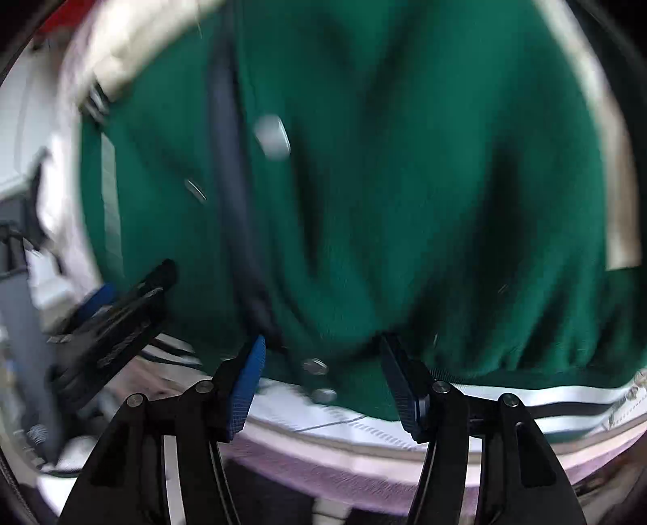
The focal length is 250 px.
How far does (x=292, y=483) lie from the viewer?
9.31 inches

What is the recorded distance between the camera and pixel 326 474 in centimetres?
21.7

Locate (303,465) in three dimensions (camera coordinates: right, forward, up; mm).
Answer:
(-13, 224, -215)

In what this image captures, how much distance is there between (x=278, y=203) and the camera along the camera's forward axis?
10.7cm

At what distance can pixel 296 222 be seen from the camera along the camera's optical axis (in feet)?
0.361

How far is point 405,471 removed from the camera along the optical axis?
0.579ft

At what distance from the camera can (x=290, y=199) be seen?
0.348 ft

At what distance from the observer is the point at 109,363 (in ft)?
0.301

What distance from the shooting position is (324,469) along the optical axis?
0.703 ft

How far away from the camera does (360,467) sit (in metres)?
0.196
